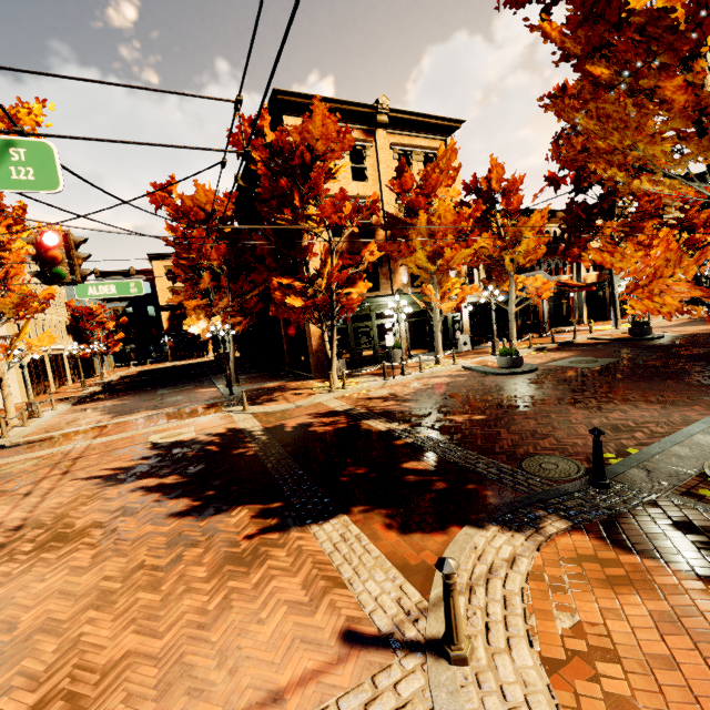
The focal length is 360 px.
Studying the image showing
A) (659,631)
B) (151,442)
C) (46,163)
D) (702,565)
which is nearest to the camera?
(659,631)

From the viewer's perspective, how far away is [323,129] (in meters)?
12.1

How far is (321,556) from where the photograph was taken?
4680mm

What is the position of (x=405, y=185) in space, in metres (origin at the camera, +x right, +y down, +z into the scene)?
(2.31, -7.76, 16.28)

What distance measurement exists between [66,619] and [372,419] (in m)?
7.54

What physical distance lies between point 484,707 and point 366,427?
722cm

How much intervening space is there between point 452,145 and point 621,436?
1458 centimetres

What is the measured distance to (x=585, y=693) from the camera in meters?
2.70

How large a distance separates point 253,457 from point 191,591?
14.3ft

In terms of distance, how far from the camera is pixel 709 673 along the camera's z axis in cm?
268

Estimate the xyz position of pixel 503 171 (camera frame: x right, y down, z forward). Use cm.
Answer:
(787, -975, 1886)

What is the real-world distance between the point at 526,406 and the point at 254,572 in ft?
27.1

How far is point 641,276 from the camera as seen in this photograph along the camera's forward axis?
4254mm

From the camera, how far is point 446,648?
3.06 metres

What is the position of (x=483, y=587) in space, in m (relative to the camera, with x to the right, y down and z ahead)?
(1.37, 2.48, 3.79)

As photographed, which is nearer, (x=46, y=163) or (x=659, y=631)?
(x=659, y=631)

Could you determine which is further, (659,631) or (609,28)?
(609,28)

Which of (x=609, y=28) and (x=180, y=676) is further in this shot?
(x=609, y=28)

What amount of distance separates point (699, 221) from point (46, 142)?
3931cm

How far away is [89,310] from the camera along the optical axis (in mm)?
37438

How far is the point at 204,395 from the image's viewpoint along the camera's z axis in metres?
18.6

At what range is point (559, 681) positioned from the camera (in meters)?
2.81

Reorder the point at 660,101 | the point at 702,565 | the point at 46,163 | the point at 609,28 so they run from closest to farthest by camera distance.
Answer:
1. the point at 46,163
2. the point at 702,565
3. the point at 609,28
4. the point at 660,101
